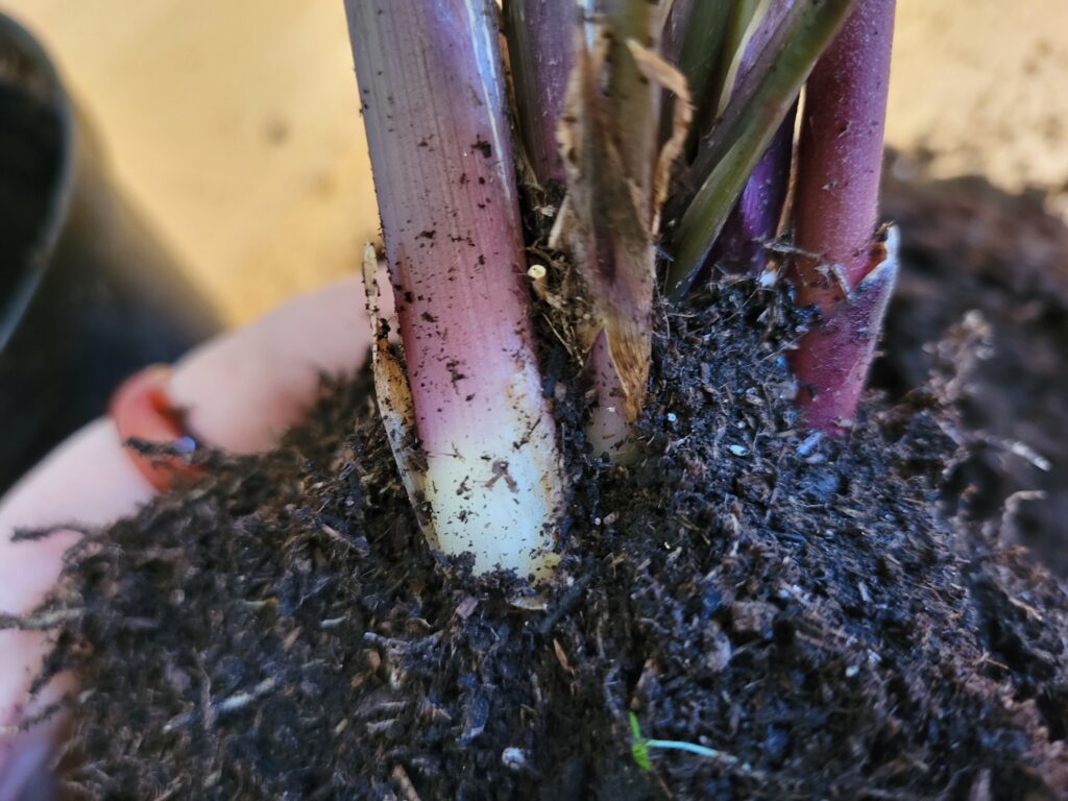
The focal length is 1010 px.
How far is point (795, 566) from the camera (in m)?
0.130
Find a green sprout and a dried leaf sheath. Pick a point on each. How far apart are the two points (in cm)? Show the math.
Green sprout: pixel (679, 746), depth ≈ 12.3 cm
Dried leaf sheath: pixel (617, 222), depth ≈ 11.9 cm
Difference in the image plane ≈ 6.4 cm
Depth difference = 12.3 - 11.9 = 0.4 cm
Straight-line distance = √(difference in the image plane² + depth difference²) = √(6.4² + 0.4²) = 6.4 cm
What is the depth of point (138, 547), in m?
0.168
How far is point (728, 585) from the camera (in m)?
0.128
